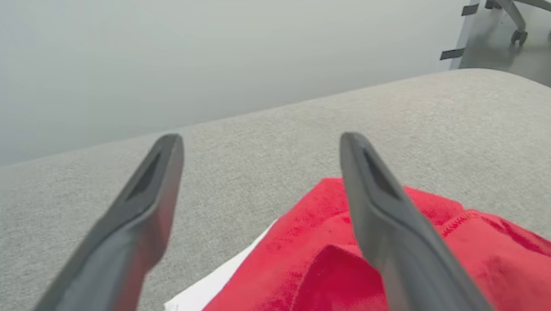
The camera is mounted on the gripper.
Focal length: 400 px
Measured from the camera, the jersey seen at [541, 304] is 6.9 inches away.
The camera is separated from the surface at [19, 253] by 10.2 inches.
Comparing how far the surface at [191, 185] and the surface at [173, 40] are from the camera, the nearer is the surface at [191, 185].
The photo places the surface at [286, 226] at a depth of 10.1 inches.
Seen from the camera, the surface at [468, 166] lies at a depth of 15.0 inches.
